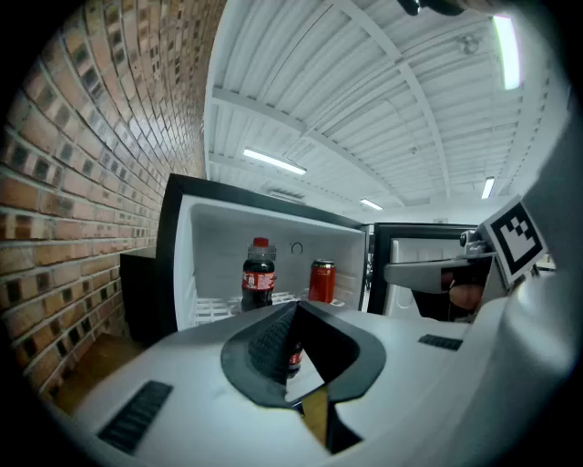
<question>Looking at this photo, what's the depth of point (373,132), in cm? Format: JSON</question>
<answer>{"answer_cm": 151.1}</answer>
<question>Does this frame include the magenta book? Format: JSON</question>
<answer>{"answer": false}</answer>
<question>Could you tell me how far apart point (379,178) and point (200,133) really are, in cm? Format: JSON</question>
<answer>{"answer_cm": 329.4}</answer>
<question>depth from camera for the red can
Report lengths in cm. Format: JSON</question>
<answer>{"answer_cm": 32.2}</answer>
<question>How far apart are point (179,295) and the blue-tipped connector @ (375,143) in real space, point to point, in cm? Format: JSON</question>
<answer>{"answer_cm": null}</answer>
